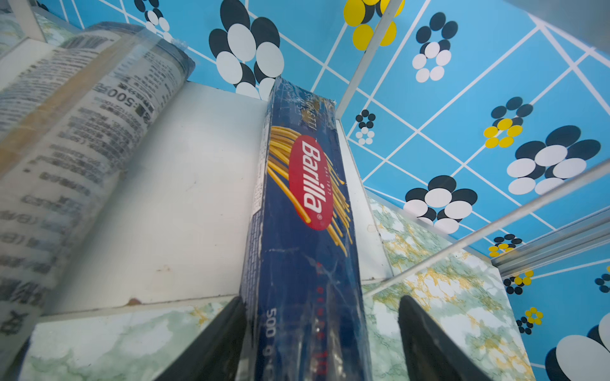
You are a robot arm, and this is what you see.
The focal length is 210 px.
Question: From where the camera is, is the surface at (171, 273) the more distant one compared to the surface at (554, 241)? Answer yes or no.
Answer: No

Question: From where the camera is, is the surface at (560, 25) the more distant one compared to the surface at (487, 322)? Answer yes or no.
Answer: No

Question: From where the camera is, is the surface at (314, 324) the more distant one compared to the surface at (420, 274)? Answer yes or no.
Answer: No

